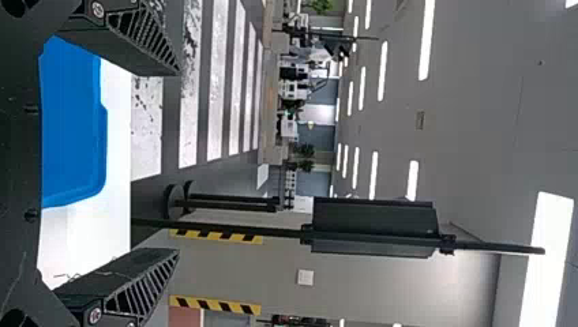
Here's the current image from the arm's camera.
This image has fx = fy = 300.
pixel (376, 34) observed depth: 7.07 metres
pixel (507, 191) observed depth: 2.28 metres
pixel (333, 260) observed depth: 2.40 metres
pixel (146, 162) observed depth: 2.05 metres
pixel (466, 209) observed depth: 2.85 metres
pixel (270, 256) observed depth: 2.43 metres
